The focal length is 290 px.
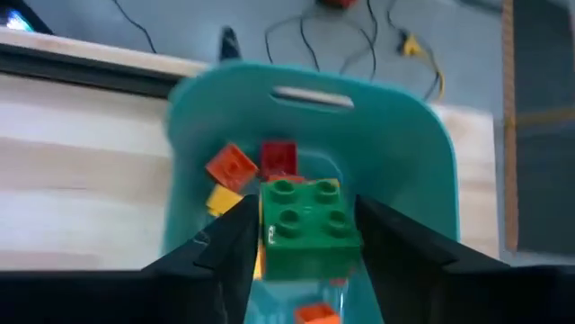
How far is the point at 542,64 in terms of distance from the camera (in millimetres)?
1622

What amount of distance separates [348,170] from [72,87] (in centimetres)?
26.3

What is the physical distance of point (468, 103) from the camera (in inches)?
56.63

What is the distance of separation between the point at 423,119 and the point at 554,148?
1876 mm

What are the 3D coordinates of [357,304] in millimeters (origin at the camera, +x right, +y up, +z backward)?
(65, -133, -268)

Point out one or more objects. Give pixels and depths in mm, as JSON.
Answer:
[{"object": "green block", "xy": [305, 228], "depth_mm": 96}]

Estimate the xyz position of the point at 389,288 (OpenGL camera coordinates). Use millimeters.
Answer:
(28, -35, -80)

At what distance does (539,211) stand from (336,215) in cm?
183.9

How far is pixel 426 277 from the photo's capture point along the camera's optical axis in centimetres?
6.4

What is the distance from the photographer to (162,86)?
0.266 m

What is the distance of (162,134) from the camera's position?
0.877 ft

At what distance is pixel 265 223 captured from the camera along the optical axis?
0.096 metres

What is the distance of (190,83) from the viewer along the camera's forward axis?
16.1cm

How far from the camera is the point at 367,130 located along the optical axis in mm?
232

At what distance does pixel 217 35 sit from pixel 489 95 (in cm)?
136.1

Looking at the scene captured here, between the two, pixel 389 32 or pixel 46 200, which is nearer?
pixel 46 200

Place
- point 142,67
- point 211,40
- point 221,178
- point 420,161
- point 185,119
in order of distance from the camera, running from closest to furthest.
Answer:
1. point 185,119
2. point 420,161
3. point 221,178
4. point 142,67
5. point 211,40

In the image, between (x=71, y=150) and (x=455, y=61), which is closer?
(x=71, y=150)
